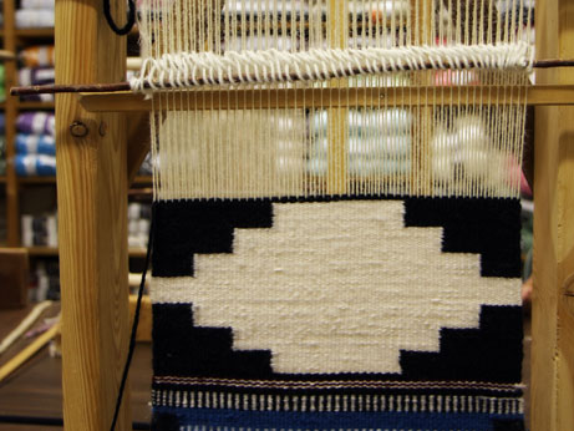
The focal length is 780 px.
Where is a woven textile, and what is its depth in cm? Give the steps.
Pixel: (339, 350)
Edges: (156, 346), (518, 350)
Apparent size = sqrt((518 - 156)**2 + (350 - 346)**2) = 362 px
Actual size ~ 33.0 cm
Depth = focal length * actual size / apparent size = 780 * 33.0 / 362 = 71.1 cm
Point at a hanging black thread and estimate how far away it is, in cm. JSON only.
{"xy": [130, 1], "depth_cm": 71.8}
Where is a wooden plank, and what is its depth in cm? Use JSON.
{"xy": [92, 189], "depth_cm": 71.7}
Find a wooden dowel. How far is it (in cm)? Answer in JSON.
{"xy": [293, 79], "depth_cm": 67.4}
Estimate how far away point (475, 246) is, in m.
0.703
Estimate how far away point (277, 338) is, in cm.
71.0
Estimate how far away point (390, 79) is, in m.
0.696
